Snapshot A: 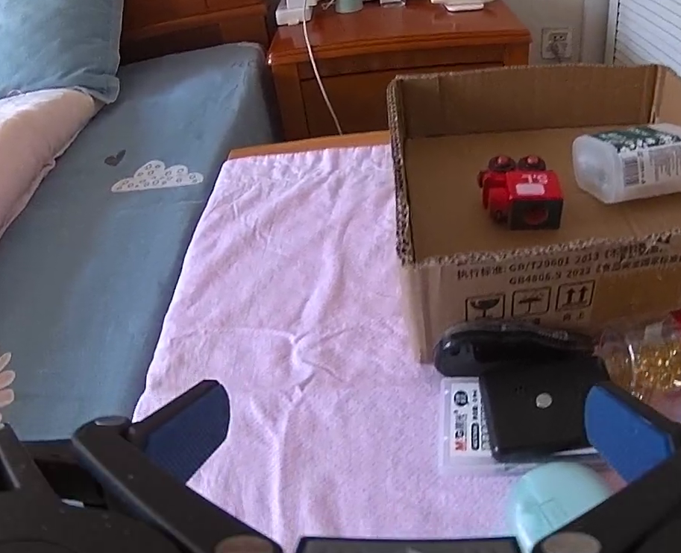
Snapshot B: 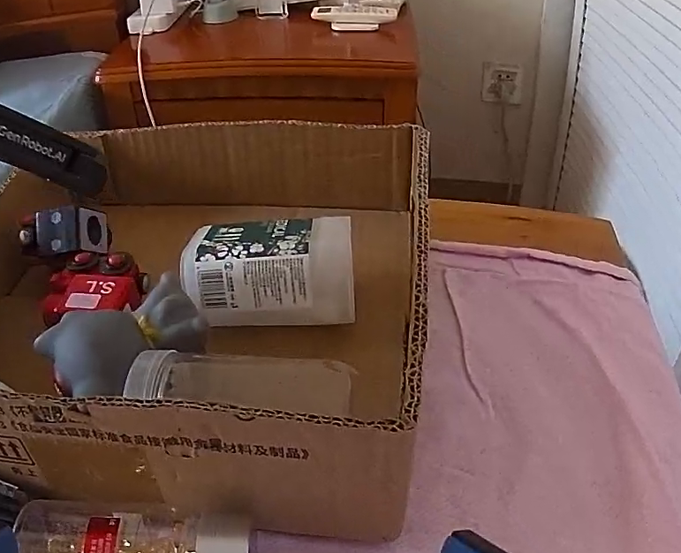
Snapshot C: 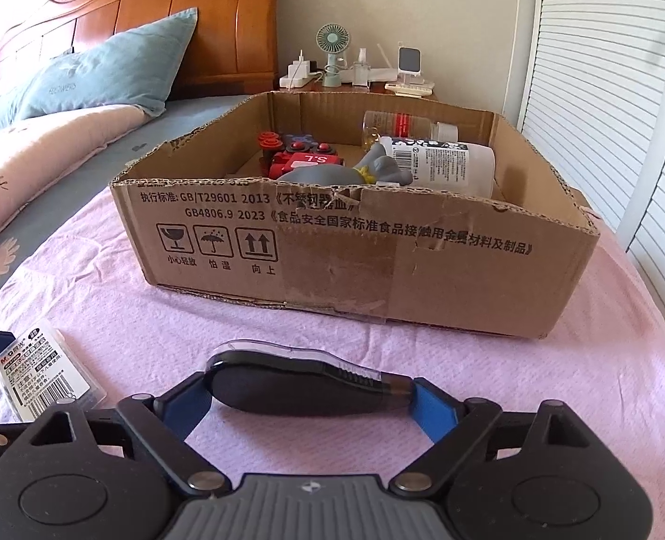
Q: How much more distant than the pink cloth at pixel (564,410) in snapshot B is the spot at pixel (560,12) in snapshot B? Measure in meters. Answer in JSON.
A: {"estimate_m": 0.863}
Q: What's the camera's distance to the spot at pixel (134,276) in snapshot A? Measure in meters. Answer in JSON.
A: {"estimate_m": 0.550}
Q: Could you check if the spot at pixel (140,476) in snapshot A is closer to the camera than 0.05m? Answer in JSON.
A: {"estimate": false}
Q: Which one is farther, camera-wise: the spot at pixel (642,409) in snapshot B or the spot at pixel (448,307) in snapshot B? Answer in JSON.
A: {"estimate": "spot at pixel (448,307) in snapshot B"}
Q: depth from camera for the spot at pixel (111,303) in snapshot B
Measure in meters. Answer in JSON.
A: {"estimate_m": 0.313}
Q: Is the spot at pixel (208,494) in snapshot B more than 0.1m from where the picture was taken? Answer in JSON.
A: {"estimate": true}
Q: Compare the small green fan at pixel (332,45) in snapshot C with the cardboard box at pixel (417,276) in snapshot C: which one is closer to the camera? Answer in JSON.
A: {"estimate": "cardboard box"}
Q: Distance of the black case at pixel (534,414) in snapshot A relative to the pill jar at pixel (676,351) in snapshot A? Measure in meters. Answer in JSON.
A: {"estimate_m": 0.079}
